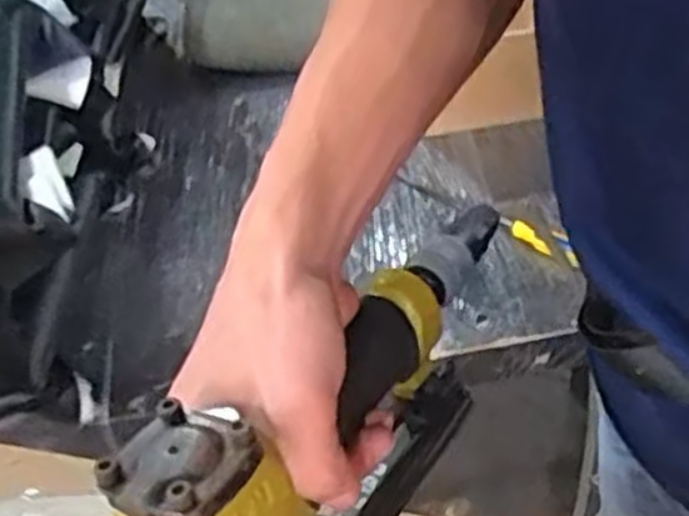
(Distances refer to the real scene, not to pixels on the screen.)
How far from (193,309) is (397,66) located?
2.576ft

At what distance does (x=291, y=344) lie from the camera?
0.346m

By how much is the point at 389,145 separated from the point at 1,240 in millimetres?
597

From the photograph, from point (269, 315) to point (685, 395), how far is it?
0.536ft

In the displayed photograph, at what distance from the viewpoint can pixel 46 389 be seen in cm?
100.1

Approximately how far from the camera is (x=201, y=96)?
4.756 feet

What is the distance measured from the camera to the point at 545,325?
3.335ft

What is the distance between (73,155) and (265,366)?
933 mm

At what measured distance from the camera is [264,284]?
357 millimetres

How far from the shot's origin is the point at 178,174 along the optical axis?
1324 mm

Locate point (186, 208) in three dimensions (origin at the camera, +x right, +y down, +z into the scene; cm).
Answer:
(-19.7, -6.0, 127.2)

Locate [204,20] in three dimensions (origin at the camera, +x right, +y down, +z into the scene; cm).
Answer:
(-20.4, -35.8, 152.4)

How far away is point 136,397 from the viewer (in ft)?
3.349

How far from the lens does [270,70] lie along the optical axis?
149.8 cm

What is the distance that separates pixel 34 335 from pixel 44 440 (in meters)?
0.139

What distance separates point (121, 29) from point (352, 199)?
114.4 centimetres

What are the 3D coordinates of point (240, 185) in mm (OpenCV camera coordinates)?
(-131, -93, 1304)

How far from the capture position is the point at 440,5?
39.6 cm
